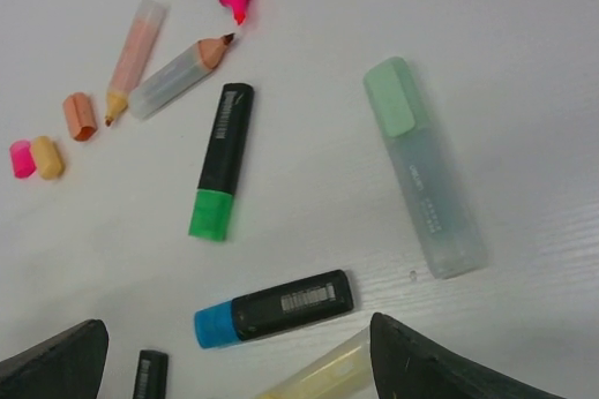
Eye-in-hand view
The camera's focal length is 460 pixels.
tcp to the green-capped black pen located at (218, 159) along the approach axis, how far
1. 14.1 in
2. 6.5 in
2.
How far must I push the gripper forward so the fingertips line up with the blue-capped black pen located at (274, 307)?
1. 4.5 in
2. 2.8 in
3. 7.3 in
2.
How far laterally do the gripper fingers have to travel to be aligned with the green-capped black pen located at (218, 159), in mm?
left: 16 mm
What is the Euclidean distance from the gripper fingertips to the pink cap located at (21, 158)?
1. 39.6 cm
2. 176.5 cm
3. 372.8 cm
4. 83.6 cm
1.
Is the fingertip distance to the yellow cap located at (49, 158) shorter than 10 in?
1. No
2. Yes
1.
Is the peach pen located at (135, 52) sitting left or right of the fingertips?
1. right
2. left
2.
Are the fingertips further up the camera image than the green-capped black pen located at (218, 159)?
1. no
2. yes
1.
